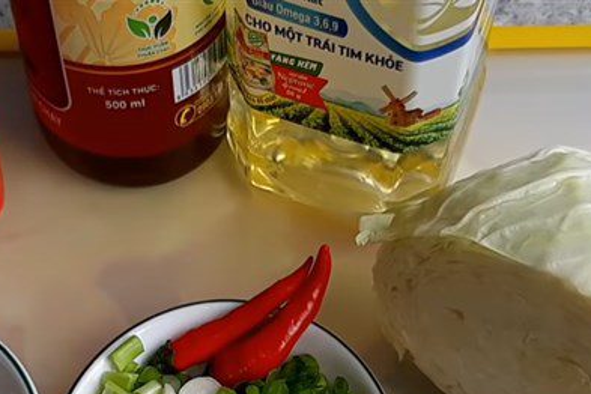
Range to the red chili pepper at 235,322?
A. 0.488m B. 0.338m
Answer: A
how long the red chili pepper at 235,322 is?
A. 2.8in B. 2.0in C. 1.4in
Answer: B
